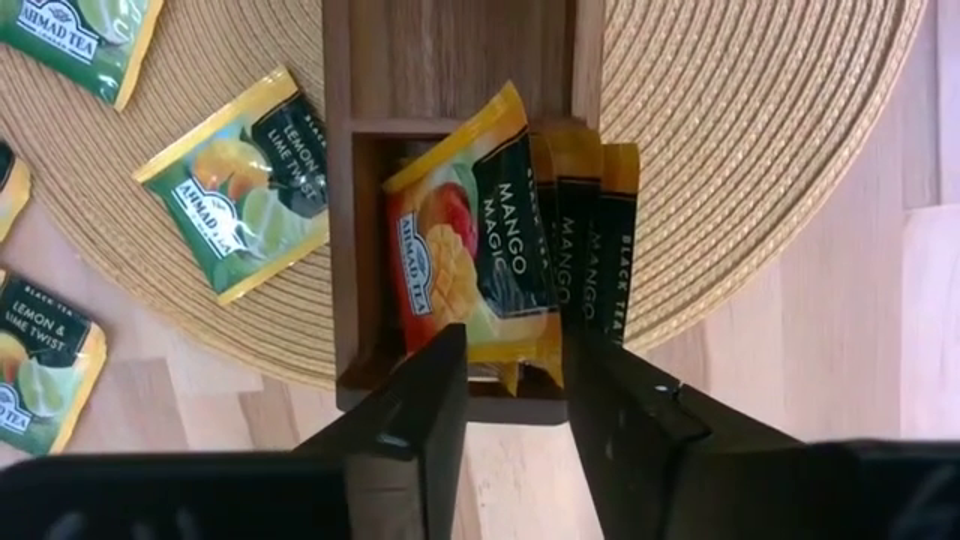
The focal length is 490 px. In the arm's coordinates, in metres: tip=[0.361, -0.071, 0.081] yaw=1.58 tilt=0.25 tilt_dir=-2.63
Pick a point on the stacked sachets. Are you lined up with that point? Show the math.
Stacked sachets: at (510, 240)
Where the gripper would land: (525, 335)
Error right in the picture ≈ -0.004 m
Error up in the picture ≈ 0.023 m
Picture right, in the arm's axes = (cos(yaw), sin(yaw)) = (cos(1.58), sin(1.58)) = (-0.009, 1.000)
Picture up, in the arm's axes = (-sin(yaw), cos(yaw)) = (-1.000, -0.009)
Move = error right · picture right + error up · picture up = -0.004 · (-0.009, 1.000) + 0.023 · (-1.000, -0.009) = (-0.023, -0.004) m
Target = tip + move = (0.361, -0.071) + (-0.023, -0.004) = (0.338, -0.075) m
Length of the move = √((-0.023)² + (-0.004)²) = 0.023 m
Lined up (within 0.02 m)? 0.023 ≥ 0.02, so no
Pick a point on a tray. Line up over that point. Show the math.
Tray: at (342, 270)
Where the gripper would land: (525, 335)
Error right in the picture ≈ -0.054 m
Error up in the picture ≈ 0.012 m
Picture right, in the arm's axes = (cos(yaw), sin(yaw)) = (cos(1.58), sin(1.58)) = (-0.009, 1.000)
Picture up, in the arm's axes = (-sin(yaw), cos(yaw)) = (-1.000, -0.009)
Move = error right · picture right + error up · picture up = -0.054 · (-0.009, 1.000) + 0.012 · (-1.000, -0.009) = (-0.012, -0.054) m
Target = tip + move = (0.361, -0.071) + (-0.012, -0.054) = (0.349, -0.125) m
Length of the move = √((-0.012)² + (-0.054)²) = 0.055 m
Lined up already (within 0.02 m)? 0.055 ≥ 0.02, so no
